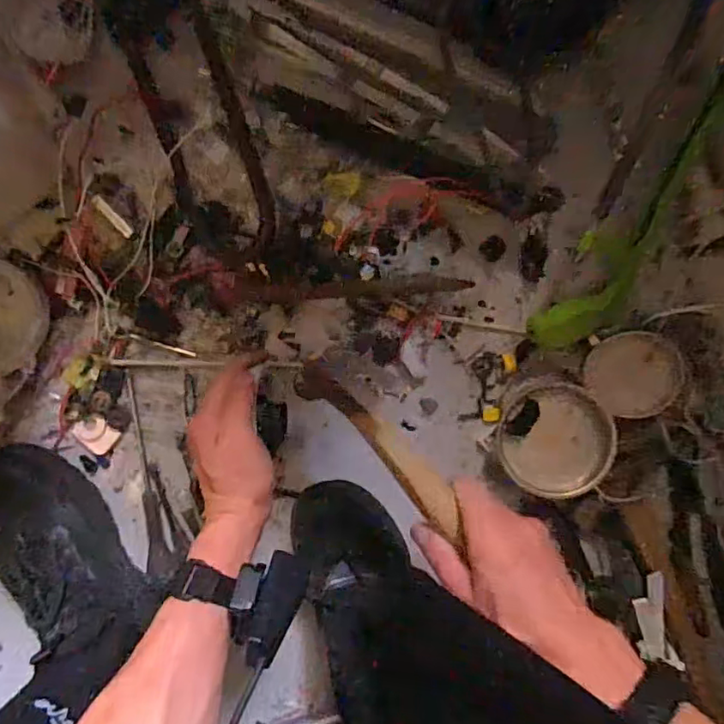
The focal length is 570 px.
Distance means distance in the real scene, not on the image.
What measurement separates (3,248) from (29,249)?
2.1 cm

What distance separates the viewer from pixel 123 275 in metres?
0.497

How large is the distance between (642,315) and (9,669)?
0.705 m

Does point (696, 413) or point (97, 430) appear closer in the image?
point (97, 430)

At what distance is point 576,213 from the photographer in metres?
0.539

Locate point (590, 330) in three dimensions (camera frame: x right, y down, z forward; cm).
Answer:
(22.1, -3.2, 56.8)

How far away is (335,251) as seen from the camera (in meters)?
0.525

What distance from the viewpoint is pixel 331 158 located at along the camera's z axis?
50.0cm

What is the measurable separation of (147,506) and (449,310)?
345mm

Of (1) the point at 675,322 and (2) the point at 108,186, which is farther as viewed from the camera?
(1) the point at 675,322

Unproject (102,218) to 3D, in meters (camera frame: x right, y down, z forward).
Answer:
(-0.230, -0.128, 0.484)

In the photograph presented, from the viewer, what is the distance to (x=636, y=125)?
0.510 metres

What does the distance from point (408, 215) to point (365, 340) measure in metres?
0.124

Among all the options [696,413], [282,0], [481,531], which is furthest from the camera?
[696,413]

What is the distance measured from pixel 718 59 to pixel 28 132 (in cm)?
58.1

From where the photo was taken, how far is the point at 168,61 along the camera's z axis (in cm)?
48.2

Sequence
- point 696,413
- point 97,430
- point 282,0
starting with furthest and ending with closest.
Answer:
point 696,413, point 97,430, point 282,0

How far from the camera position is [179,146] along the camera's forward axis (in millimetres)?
477

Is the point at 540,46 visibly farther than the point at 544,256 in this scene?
No

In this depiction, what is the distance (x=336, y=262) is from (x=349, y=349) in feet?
0.273

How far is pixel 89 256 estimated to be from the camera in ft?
1.598

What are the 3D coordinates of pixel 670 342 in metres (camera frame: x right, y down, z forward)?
(0.295, -0.020, 0.567)

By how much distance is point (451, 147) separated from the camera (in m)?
0.512
